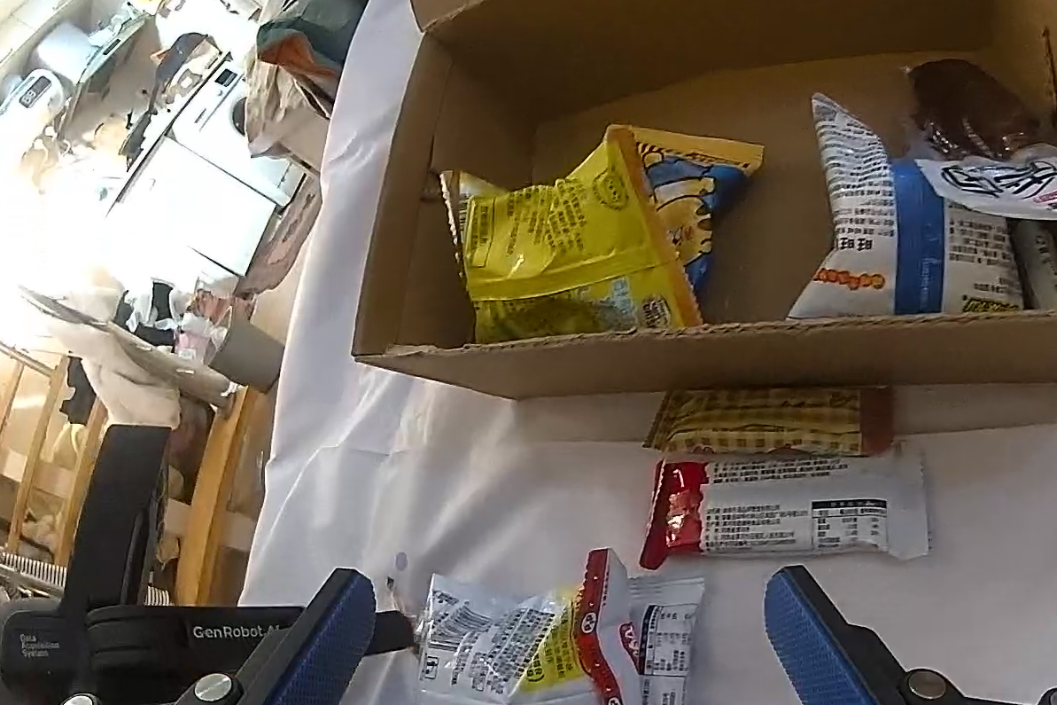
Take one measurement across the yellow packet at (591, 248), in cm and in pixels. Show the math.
Actual span ~ 7.5 cm
Edges: (468, 293), (661, 223)
Span in pixels = sqrt((661 - 468)**2 + (293 - 223)**2) = 205 px
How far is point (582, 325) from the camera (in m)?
0.193
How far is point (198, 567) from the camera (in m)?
1.157
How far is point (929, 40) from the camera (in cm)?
17.0
